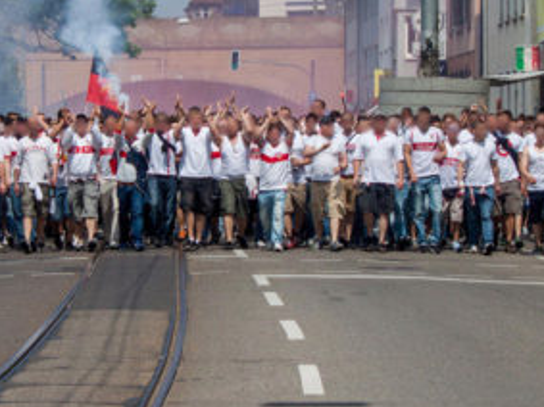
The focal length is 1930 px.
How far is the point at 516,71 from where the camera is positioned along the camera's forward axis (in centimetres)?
5306

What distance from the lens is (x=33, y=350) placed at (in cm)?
1395

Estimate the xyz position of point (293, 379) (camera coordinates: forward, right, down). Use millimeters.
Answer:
(11799, 129, 1071)

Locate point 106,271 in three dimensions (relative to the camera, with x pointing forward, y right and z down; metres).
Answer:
(21.80, -1.86, 0.77)

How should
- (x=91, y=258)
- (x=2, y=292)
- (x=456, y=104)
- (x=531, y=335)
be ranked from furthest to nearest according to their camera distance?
(x=456, y=104), (x=91, y=258), (x=2, y=292), (x=531, y=335)

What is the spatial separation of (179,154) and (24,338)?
12118 mm

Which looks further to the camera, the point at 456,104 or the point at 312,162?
the point at 456,104

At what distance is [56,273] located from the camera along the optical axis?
21782 millimetres

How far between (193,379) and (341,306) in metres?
5.14

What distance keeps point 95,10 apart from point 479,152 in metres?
55.2

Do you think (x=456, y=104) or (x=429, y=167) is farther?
(x=456, y=104)

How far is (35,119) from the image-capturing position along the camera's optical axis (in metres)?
26.6

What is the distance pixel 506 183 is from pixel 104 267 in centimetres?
646

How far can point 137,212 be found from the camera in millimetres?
26071

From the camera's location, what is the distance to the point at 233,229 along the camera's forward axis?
27.6 meters

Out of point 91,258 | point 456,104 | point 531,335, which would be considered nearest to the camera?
point 531,335

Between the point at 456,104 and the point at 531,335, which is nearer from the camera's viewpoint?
the point at 531,335

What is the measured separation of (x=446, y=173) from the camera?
26378mm

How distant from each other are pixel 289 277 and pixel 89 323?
5.09 metres

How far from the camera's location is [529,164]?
84.8ft

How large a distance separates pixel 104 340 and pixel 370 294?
444 cm

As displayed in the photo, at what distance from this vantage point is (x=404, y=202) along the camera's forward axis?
26553mm

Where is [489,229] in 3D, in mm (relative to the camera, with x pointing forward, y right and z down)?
(25960, 2913, 348)
